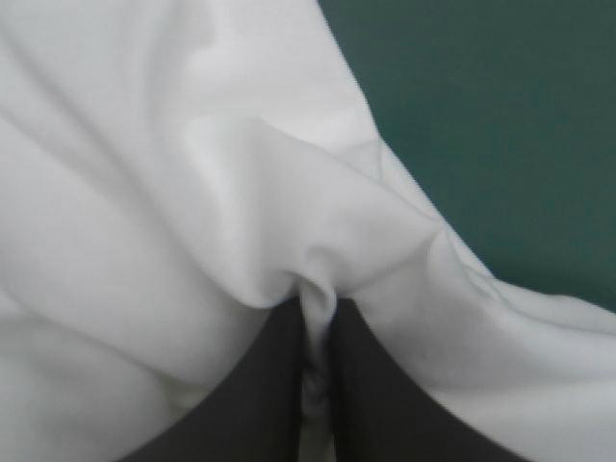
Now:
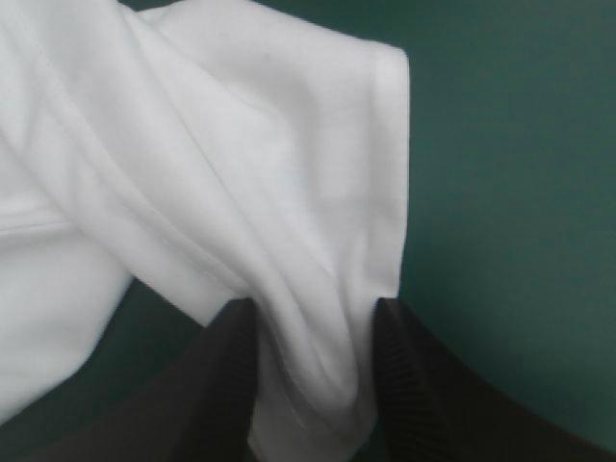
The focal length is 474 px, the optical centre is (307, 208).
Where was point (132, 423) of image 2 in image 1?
on the gripper
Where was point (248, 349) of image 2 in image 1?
on the gripper
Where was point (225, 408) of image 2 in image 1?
on the gripper
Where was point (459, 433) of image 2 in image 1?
on the gripper
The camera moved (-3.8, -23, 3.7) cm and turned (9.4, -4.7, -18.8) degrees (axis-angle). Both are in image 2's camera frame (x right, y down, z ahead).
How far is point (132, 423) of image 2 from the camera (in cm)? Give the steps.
Same point in image 1: it moves with the camera, so can't triangulate
Depth by eye ~ 6.8 cm
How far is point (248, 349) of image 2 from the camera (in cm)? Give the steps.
Same point in image 1: it moves with the camera, so can't triangulate
Depth by eye ~ 10.7 cm
